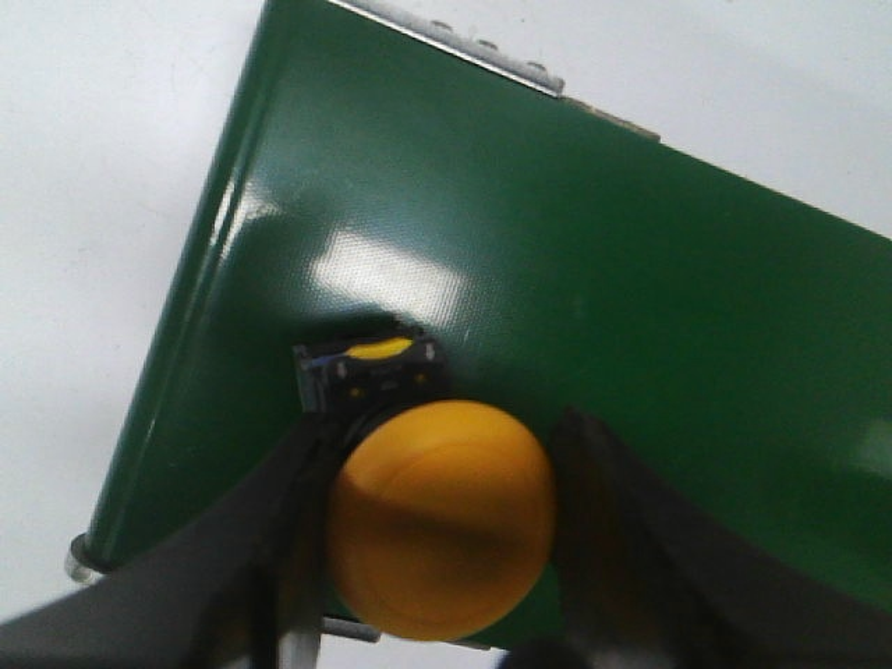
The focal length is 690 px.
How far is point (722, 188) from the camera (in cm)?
20.2
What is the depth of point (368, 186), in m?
0.18
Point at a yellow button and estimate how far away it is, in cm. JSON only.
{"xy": [441, 505], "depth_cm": 10.7}
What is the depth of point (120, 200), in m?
0.23
